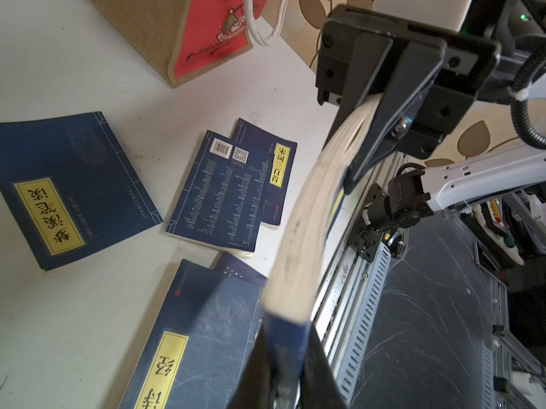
Prompt: Along the hand's own axes, what displacement gets it to the canvas bag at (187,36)? [centimeters]
Response: The canvas bag is 15.8 cm left, 14.6 cm up and 36.9 cm forward.

Prompt: Would you say the dark book at (62,171) is left or right of the gripper?
Response: That's left.

Prompt: L/R offset to the yellow label at (37,192) from the tips? [centimeters]
Response: Just about 29.6 cm left.

Prompt: Along the approach axis only, how far from the fingertips to the dark book at (62,171)? [centimeters]
Response: Around 21.3 cm to go.

